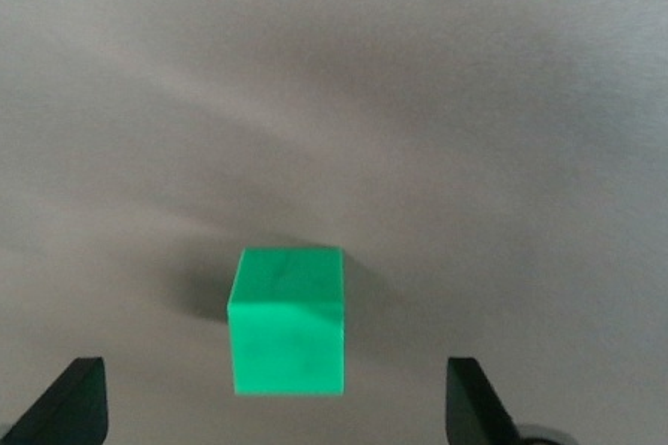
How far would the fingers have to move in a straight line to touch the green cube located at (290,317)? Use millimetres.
25 mm
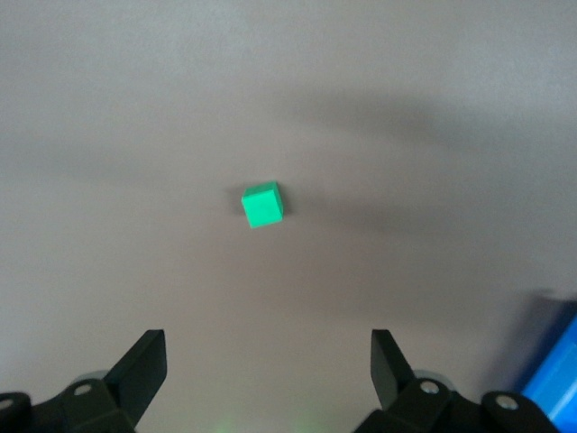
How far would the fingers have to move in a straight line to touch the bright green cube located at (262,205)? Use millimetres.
206 mm
